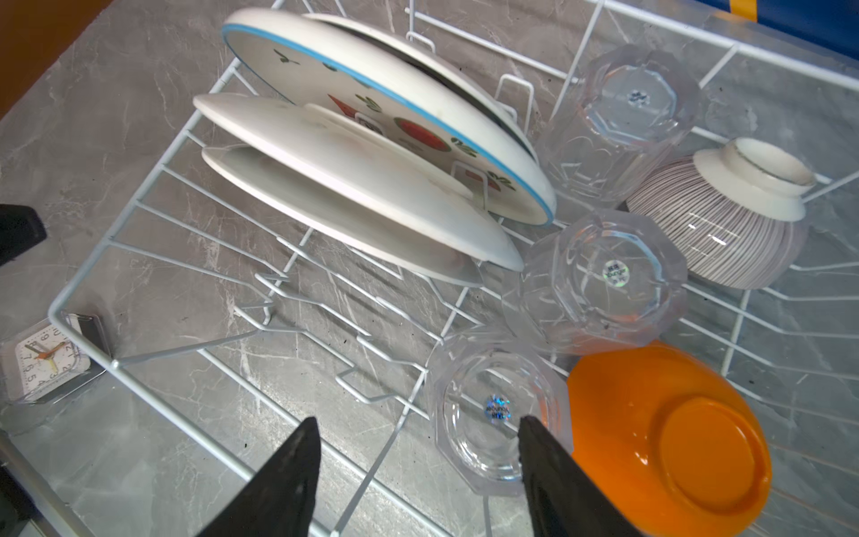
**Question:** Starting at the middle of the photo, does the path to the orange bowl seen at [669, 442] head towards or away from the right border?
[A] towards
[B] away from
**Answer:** [A]

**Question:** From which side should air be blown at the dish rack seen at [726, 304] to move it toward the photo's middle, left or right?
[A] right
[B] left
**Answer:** [A]

